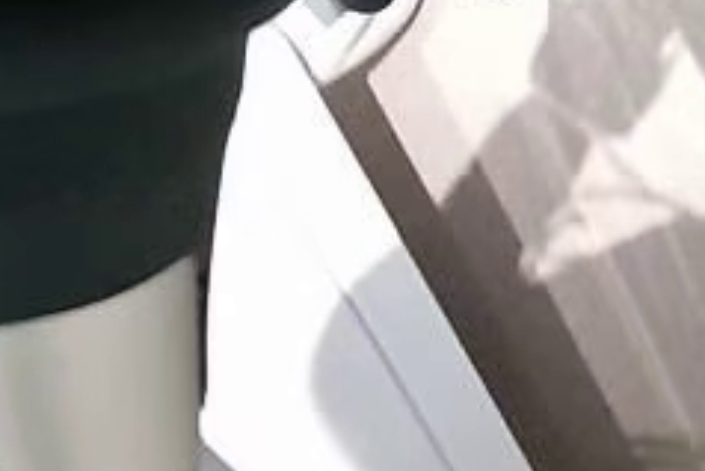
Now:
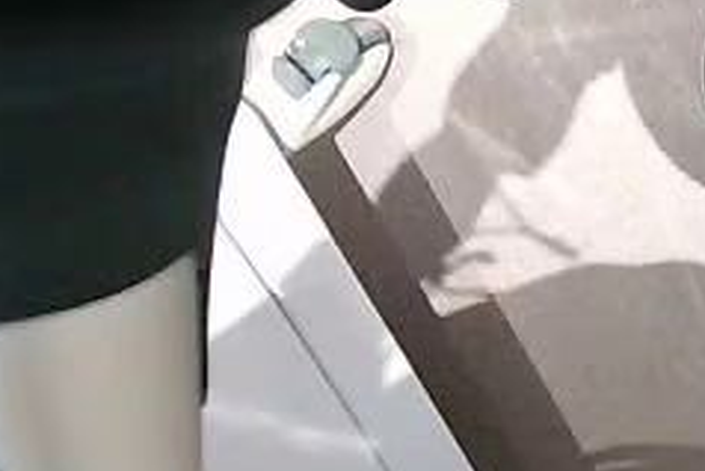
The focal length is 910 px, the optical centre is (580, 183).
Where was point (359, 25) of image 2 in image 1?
out of view
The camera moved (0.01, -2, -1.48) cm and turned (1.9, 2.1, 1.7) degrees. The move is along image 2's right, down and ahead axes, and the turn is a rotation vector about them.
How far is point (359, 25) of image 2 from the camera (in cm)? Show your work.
Match in image 1: out of view, so can't triangulate
Depth by eye ≈ 67.4 cm
